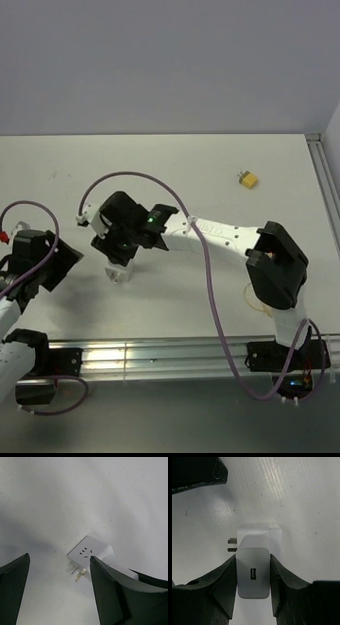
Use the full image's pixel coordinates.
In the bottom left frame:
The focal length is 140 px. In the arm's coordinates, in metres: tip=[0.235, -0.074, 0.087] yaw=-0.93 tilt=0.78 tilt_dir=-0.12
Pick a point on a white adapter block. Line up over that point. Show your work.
White adapter block: pixel (87, 549)
Where the gripper would land: (32, 538)
Offset right in the picture ≈ 0.088 m
Offset up in the picture ≈ -0.029 m
Picture right, in the arm's axes = (cos(yaw), sin(yaw)) = (cos(-0.93), sin(-0.93)) = (0.598, -0.802)
Picture up, in the arm's axes = (-sin(yaw), cos(yaw)) = (0.802, 0.598)
Move = offset right · picture right + offset up · picture up = 0.088 · (0.598, -0.802) + (-0.029) · (0.802, 0.598) = (0.029, -0.088) m
New position = tip + move = (0.235, -0.074) + (0.029, -0.088) = (0.264, -0.162) m
Length of the move = √(0.029² + (-0.088)²) = 0.093 m
Lined up before the move (within 0.02 m)? 0.093 ≥ 0.02, so no
